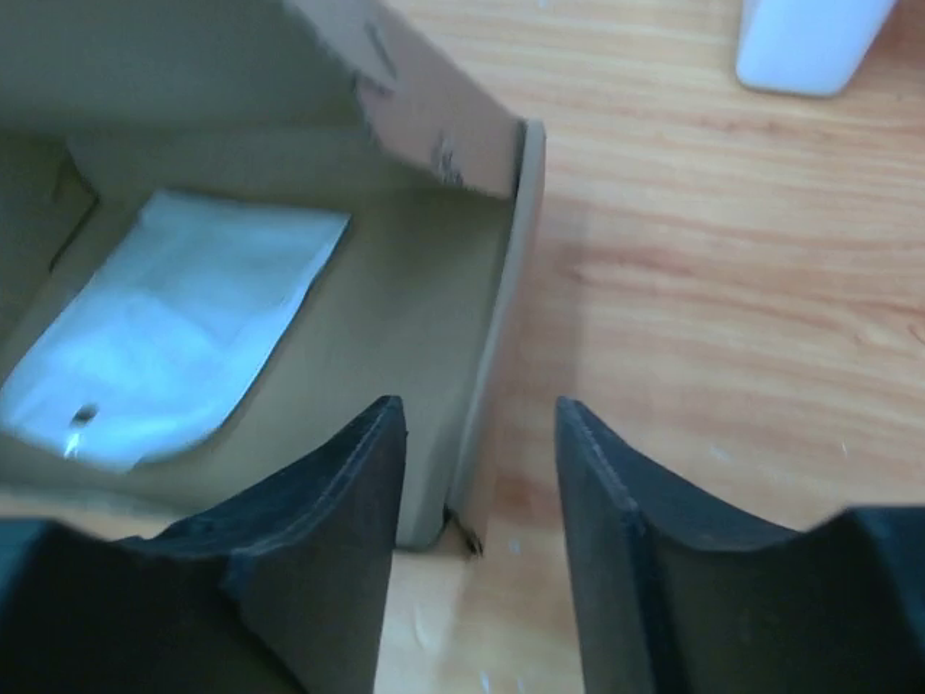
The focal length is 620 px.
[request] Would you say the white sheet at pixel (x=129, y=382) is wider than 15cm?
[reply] nope
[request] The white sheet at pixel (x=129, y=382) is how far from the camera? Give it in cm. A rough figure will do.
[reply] Depth: 23cm.
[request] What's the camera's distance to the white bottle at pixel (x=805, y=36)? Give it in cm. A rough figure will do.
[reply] I'd estimate 24cm.
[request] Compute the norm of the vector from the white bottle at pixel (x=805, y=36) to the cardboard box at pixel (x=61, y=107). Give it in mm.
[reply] They're about 270mm apart.
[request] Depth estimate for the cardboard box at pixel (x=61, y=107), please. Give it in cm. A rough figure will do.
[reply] The depth is 20cm.
